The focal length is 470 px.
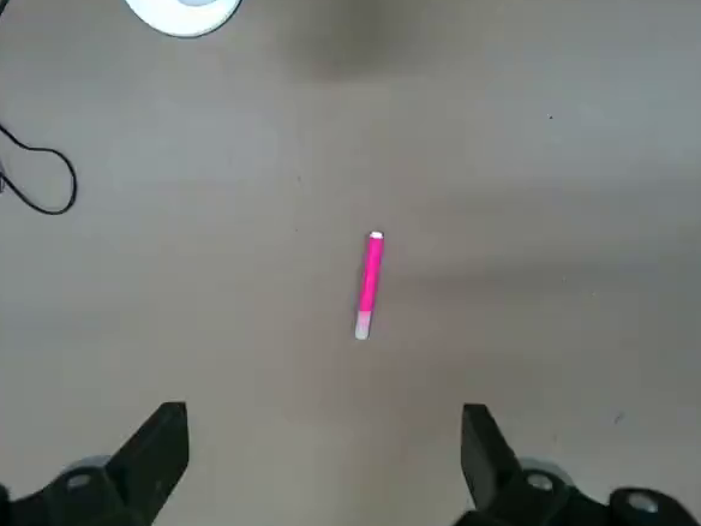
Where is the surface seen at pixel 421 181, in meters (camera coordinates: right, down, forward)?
(0.084, -0.095, 0.547)

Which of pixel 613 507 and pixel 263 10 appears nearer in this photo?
pixel 613 507

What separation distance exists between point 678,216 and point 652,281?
0.274ft

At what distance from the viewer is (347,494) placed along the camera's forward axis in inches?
24.55

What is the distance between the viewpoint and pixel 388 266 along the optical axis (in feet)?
1.852

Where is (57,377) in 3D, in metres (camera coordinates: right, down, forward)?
(-0.375, 0.147, 0.593)

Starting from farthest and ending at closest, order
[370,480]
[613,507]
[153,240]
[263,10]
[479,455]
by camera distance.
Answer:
[370,480] > [153,240] > [263,10] > [479,455] > [613,507]

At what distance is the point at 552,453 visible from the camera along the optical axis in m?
0.614

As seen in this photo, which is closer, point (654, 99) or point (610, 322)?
point (654, 99)

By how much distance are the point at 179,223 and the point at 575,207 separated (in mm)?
474

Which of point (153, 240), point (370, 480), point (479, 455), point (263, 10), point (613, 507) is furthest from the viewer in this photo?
point (370, 480)

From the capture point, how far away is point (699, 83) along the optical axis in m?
0.526

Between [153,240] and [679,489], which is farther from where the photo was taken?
[679,489]

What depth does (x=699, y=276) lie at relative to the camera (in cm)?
56.9

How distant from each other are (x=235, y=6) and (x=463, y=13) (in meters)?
0.253

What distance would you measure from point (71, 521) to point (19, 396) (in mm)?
652

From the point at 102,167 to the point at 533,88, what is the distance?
1.668 ft

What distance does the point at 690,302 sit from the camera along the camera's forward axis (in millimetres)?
575

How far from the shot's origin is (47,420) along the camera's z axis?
0.603 meters

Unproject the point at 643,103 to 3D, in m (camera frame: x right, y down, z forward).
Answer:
(0.339, -0.184, 0.531)

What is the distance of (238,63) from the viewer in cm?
52.3

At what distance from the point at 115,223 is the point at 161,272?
7.8cm

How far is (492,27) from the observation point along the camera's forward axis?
0.515 meters
